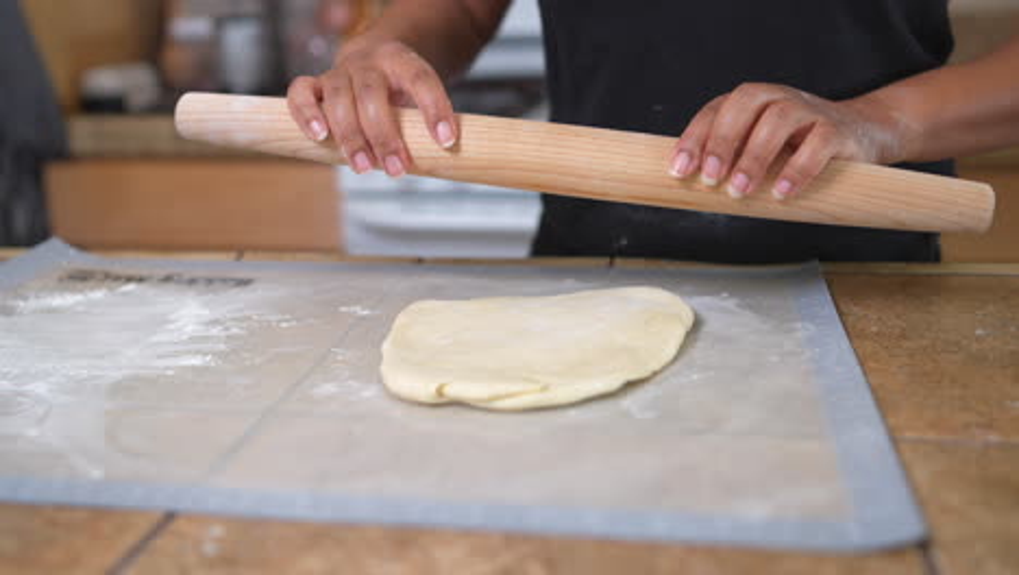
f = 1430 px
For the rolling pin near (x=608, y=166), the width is 4 centimetres.
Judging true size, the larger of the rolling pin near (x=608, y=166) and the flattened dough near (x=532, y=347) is the rolling pin.
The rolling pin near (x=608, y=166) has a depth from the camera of 78 centimetres.
